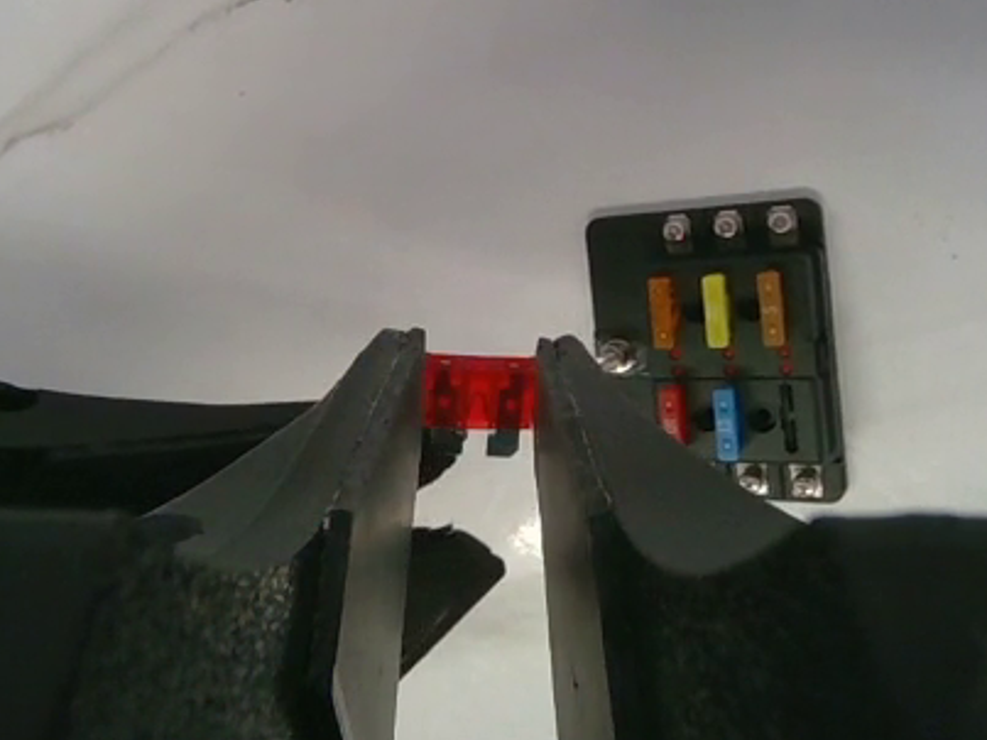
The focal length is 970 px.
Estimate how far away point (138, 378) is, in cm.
40.2
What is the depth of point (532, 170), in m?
0.304
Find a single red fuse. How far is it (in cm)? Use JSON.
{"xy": [471, 395], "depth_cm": 14.5}
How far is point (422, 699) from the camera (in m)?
0.342
